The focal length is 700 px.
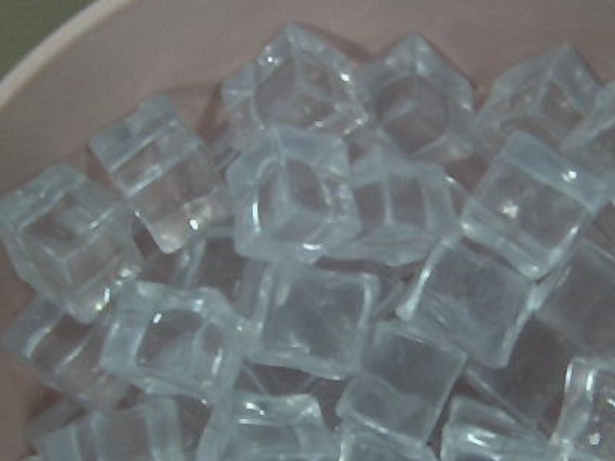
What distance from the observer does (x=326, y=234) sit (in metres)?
0.152

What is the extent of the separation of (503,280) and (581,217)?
2.2cm

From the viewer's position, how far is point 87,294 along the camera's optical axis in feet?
0.489

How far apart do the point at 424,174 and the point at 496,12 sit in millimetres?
37

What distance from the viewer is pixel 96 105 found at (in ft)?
0.465

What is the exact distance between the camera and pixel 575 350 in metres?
0.152

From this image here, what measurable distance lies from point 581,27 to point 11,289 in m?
0.129

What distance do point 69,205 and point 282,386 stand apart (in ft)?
0.194

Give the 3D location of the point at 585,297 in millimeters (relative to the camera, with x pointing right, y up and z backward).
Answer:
(62, -15, -152)

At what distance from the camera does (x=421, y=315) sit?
0.153m

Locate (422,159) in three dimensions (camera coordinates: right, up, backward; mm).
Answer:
(26, 16, -159)

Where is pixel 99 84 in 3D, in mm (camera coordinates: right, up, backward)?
(-40, 28, -138)

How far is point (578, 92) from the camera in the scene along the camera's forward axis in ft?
0.495

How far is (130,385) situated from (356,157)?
0.231 feet

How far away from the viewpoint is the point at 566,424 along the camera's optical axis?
14.8cm

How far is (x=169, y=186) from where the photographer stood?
15.3 centimetres

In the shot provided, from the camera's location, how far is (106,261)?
5.92 inches

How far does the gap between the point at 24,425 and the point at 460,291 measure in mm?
101
